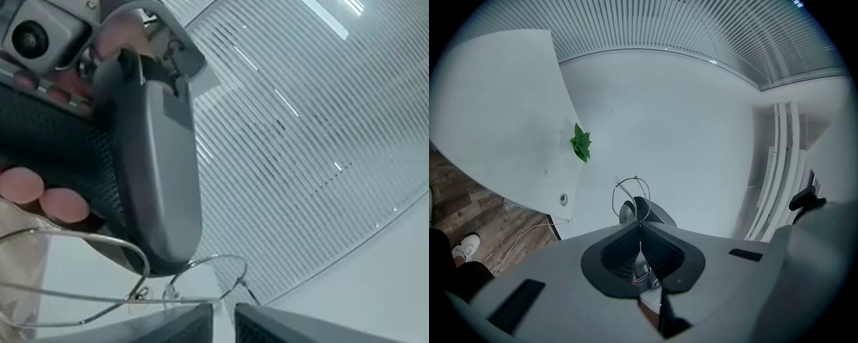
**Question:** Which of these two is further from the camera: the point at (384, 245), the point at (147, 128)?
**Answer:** The point at (384, 245) is more distant.

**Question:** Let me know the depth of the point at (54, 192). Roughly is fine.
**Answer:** I'd estimate 10 centimetres.

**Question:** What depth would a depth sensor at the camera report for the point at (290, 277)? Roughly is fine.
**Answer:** Around 71 centimetres.

